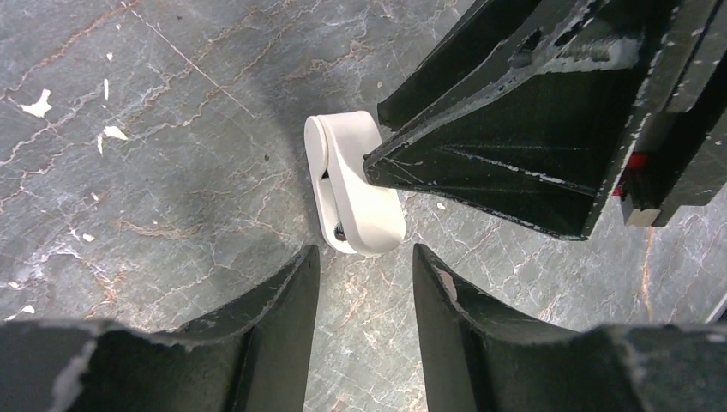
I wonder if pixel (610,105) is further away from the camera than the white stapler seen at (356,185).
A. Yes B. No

B.

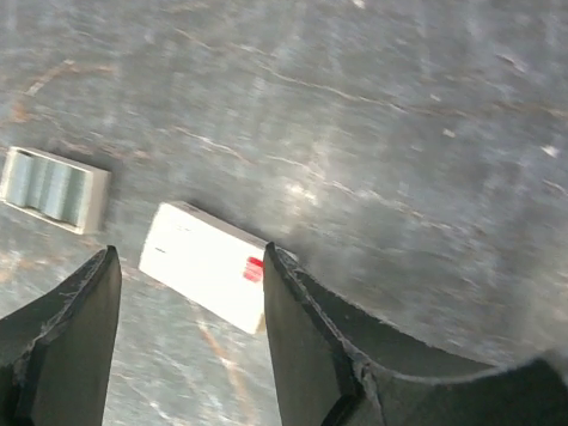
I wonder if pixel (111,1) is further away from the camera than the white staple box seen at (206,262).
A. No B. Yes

B.

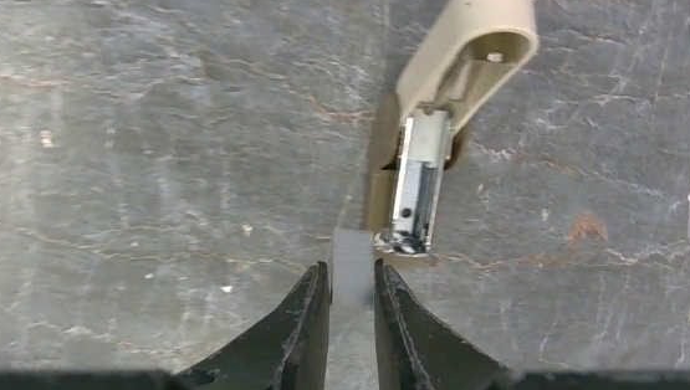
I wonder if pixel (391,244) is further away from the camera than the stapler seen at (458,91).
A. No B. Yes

B.

